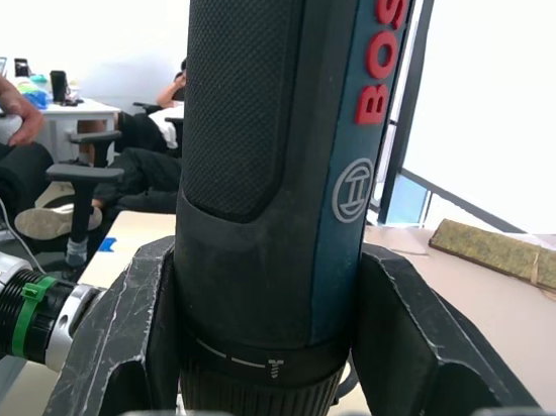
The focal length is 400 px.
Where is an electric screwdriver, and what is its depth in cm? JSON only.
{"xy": [296, 44], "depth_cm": 5.5}
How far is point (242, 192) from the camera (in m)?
0.063
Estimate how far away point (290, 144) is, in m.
0.059
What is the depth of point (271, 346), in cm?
7.1
